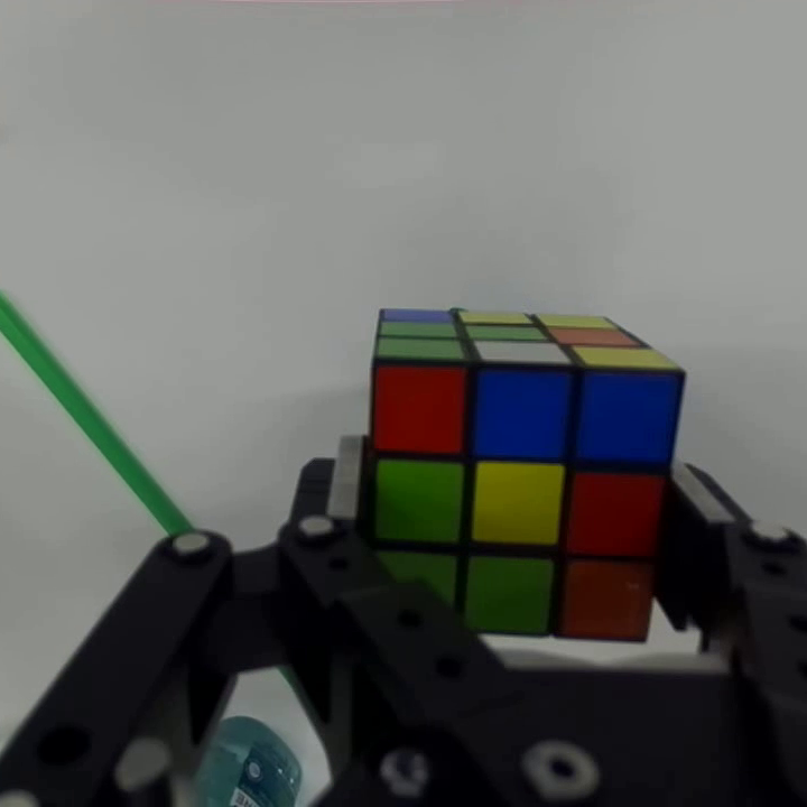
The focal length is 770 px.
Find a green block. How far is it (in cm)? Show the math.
Position in the image: (415, 485)
Edge pixels: (373, 499), (461, 502)
Size in the image = √((461 − 373)² + (502 − 499)²) = 88 px
Actual size ≈ 1.7 cm
Distance from the camera = focal length × actual size ÷ size in the image = 770 × 1.7 ÷ 88 = 14.9 cm
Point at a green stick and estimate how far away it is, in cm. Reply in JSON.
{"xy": [7, 317], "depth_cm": 27.9}
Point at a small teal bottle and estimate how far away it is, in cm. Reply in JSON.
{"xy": [250, 775], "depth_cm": 32.2}
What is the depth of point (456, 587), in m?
0.155
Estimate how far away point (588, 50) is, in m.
0.213
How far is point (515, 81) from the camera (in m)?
0.219
